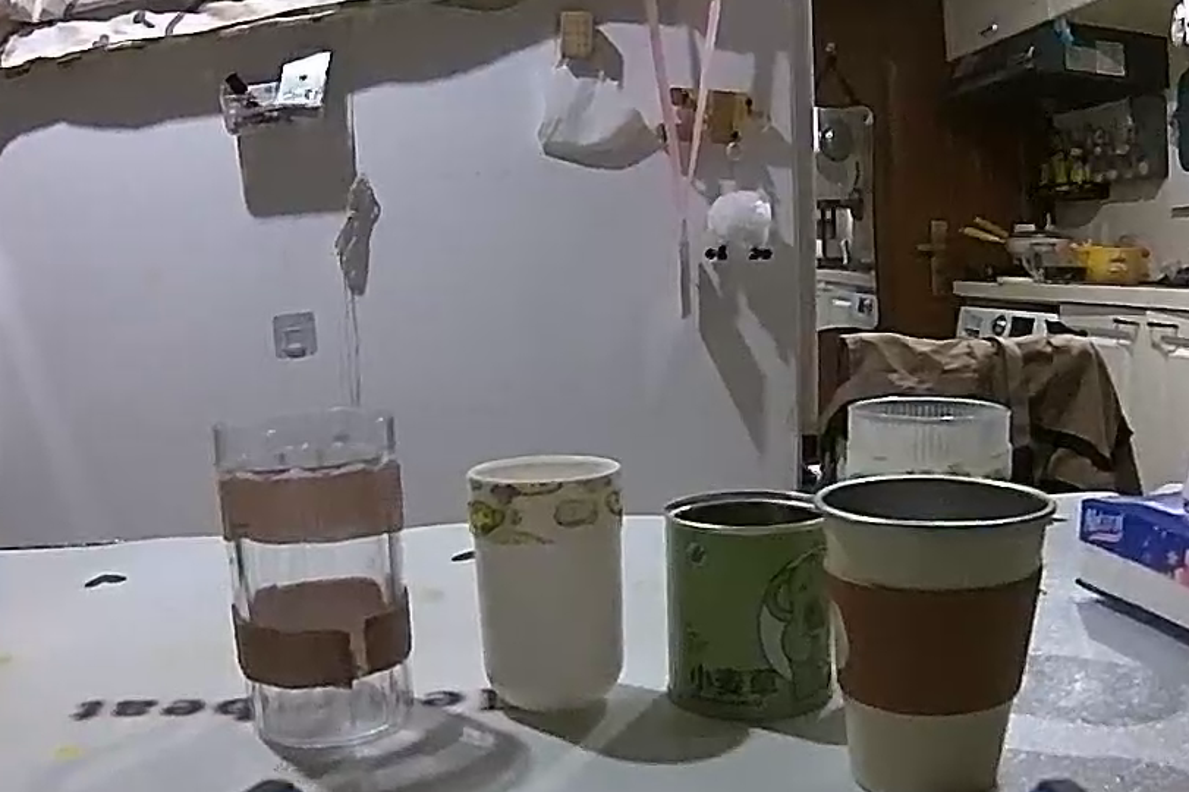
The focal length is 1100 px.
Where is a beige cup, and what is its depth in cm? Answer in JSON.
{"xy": [931, 563], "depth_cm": 33.8}
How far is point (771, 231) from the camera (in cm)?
135.1
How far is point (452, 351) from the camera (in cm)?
136.4
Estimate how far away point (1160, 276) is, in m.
2.895
